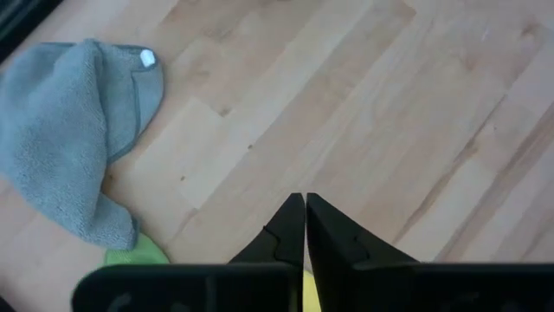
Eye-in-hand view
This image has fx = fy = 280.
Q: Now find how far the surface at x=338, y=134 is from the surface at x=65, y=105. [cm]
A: approx 29.3 cm
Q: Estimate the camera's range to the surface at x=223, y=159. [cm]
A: Close to 32.3 cm.
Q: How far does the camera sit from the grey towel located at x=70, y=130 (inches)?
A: 11.4 in.
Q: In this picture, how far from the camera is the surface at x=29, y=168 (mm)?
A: Approximately 275 mm.
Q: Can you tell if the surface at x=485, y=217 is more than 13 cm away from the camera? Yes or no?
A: Yes.
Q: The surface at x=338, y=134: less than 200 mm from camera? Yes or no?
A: No.
